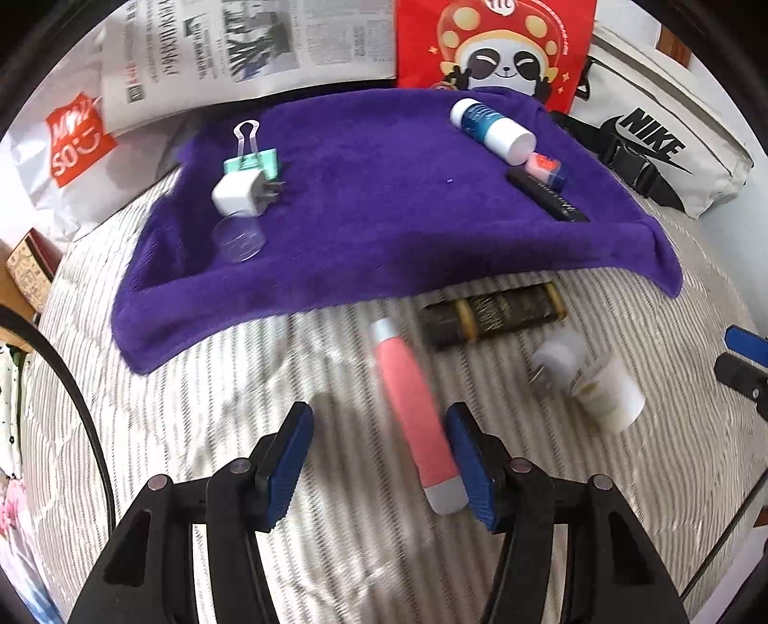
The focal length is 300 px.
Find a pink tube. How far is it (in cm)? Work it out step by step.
Pixel: (403, 382)
Edges: (399, 422), (435, 409)
Apparent size = √((435 - 399)² + (422 - 409)²) = 38 px
Physical size ≈ 1.5 cm
Distance = focal length × physical size / apparent size = 300 × 1.5 / 38 = 11.8 cm
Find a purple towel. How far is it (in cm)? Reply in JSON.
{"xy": [393, 204], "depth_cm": 17.1}
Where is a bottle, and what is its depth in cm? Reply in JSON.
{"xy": [502, 135], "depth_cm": 17.7}
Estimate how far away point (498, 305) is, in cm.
13.1
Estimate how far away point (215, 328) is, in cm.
13.4
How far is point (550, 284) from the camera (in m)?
0.137
